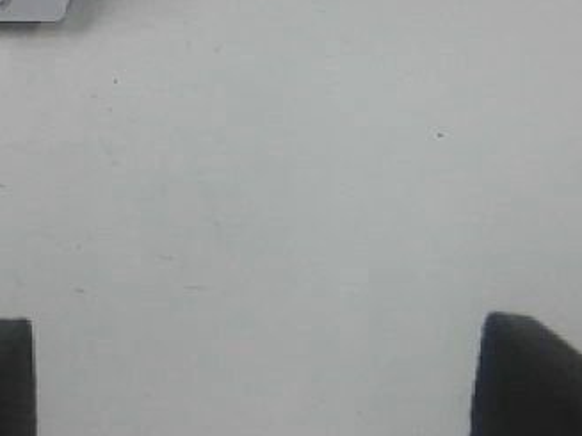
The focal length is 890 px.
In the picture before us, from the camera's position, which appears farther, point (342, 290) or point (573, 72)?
point (573, 72)

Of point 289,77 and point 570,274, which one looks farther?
point 289,77

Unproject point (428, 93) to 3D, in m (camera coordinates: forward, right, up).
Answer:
(0.509, 0.078, 0.072)

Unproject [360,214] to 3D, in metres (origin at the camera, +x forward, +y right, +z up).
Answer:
(0.454, 0.035, 0.002)

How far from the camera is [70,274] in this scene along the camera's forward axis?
1.408 ft

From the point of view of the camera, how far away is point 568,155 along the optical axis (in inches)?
18.91

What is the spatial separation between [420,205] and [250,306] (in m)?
0.10

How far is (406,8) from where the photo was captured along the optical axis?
55.7 centimetres

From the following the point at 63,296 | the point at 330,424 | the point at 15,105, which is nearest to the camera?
the point at 330,424

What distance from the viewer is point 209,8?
0.56 m

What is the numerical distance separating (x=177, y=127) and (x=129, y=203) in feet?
0.19

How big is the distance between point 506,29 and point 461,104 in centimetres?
7.4

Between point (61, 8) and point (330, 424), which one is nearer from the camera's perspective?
point (330, 424)

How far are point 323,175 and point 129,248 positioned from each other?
10.9cm

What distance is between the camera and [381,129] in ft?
1.61

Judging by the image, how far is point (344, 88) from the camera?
51.1cm

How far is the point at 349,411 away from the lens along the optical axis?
388mm

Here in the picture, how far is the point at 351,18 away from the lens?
1.807 ft

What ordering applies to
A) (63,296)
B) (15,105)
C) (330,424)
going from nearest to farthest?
(330,424) < (63,296) < (15,105)

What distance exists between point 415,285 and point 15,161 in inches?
8.74

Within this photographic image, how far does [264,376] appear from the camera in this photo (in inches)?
15.64

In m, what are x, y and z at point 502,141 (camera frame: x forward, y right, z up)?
(0.486, 0.115, 0.042)

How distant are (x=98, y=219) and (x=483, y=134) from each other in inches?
8.35
